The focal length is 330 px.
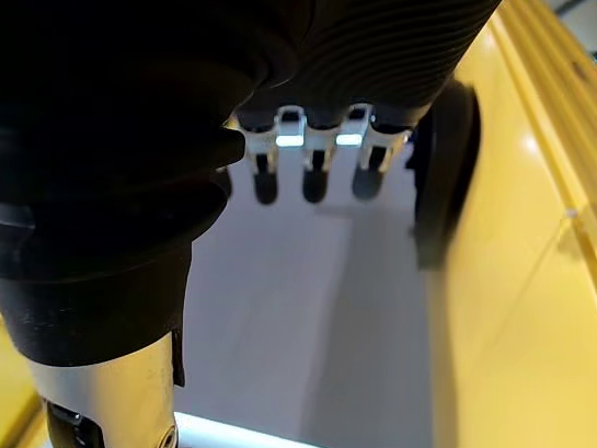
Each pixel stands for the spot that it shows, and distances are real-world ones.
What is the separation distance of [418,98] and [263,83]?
0.167ft

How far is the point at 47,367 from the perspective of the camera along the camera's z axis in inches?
2.59

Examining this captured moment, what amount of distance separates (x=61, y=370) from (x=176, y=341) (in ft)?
0.087

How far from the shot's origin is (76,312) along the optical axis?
62 millimetres

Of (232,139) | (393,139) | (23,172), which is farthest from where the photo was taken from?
(393,139)

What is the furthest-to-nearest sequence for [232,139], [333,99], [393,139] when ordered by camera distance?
[393,139] > [333,99] > [232,139]

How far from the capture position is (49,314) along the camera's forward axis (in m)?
0.060

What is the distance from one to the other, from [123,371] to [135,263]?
3.5cm

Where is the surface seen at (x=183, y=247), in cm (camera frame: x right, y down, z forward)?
(-2.4, 0.5, 6.7)

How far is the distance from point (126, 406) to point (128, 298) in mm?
32

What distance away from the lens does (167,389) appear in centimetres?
8.7

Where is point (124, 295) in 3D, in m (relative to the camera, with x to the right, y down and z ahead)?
(-0.036, 0.015, 0.065)

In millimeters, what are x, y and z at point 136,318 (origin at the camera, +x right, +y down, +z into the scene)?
(-36, 21, 70)

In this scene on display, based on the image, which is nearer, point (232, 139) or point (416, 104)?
point (232, 139)

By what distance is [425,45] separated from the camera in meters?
0.071

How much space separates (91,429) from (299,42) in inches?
3.70

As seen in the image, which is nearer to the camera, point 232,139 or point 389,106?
point 232,139

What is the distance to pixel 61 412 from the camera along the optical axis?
0.230 ft

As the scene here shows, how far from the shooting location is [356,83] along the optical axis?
0.085 meters

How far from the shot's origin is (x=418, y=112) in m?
0.104

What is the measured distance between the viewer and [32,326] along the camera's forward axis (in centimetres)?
6.0

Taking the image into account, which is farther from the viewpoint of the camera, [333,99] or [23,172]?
[333,99]

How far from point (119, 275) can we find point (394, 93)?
0.264ft
